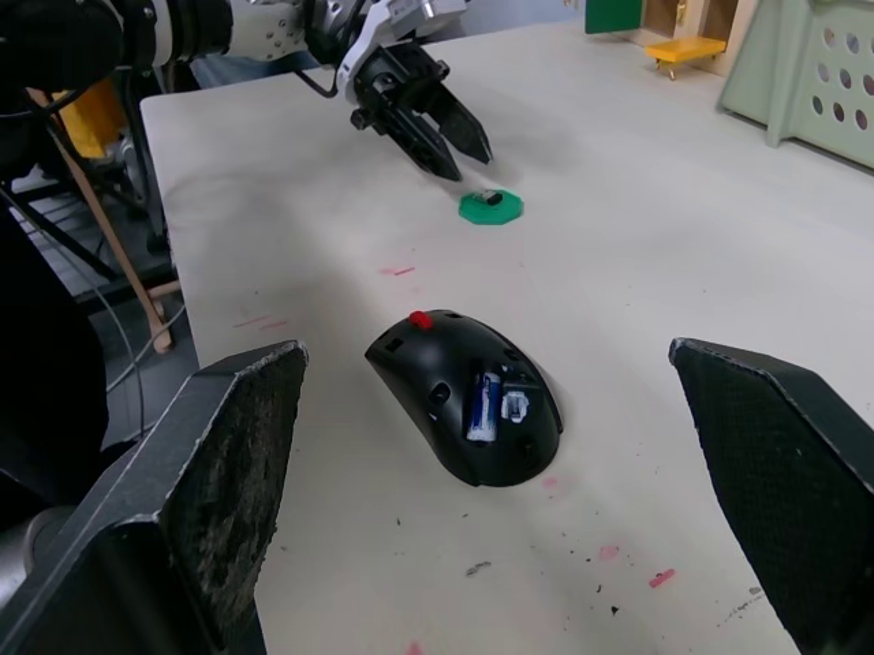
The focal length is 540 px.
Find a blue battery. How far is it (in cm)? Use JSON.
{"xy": [486, 385], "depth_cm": 23.2}
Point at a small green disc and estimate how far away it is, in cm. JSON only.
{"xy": [489, 208], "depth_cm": 38.8}
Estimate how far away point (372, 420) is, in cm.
25.8
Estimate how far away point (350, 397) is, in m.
0.270
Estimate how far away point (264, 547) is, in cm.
7.9
